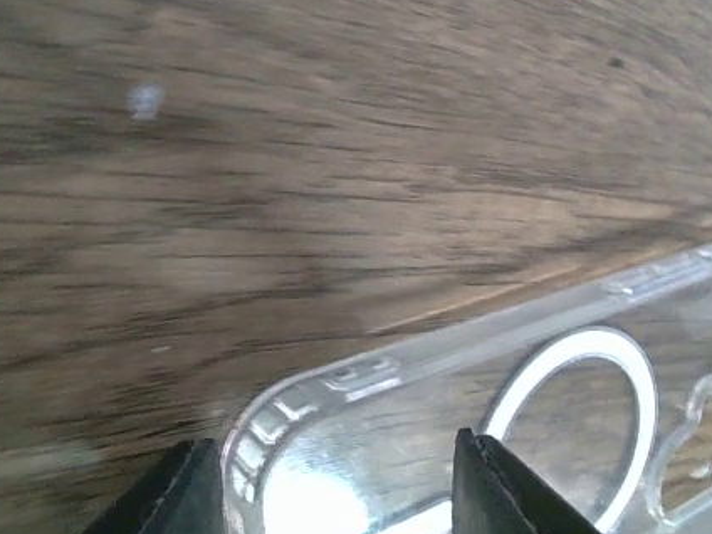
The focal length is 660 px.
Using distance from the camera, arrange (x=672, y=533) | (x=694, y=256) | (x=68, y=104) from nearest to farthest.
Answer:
(x=68, y=104) < (x=694, y=256) < (x=672, y=533)

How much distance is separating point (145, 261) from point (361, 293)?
3.5cm

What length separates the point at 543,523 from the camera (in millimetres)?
68

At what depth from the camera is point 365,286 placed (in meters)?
0.106

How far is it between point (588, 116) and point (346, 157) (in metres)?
0.055

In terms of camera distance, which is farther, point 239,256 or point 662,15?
point 662,15

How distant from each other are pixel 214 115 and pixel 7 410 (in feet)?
0.150

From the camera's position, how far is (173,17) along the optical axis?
8.1 centimetres

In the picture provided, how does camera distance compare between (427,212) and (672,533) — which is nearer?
(427,212)

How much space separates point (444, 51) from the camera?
4.12 inches

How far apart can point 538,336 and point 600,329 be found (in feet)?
0.063

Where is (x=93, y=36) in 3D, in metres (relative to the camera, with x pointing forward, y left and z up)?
(0.077, 0.032, 0.028)

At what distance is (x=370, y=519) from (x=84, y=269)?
0.070 meters

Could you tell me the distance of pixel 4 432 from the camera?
0.081 metres

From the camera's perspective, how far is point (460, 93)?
108mm

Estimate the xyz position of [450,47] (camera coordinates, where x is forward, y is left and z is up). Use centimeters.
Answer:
(10.5, -1.5, 3.5)

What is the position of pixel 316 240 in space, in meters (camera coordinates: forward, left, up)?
(0.100, 0.006, 0.004)

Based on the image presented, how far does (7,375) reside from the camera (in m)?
0.080

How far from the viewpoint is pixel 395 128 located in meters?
0.103

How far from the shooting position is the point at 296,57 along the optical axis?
91 mm

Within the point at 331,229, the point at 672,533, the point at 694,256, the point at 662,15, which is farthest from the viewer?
the point at 672,533

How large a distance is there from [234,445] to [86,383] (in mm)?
25

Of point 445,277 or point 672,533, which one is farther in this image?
point 672,533
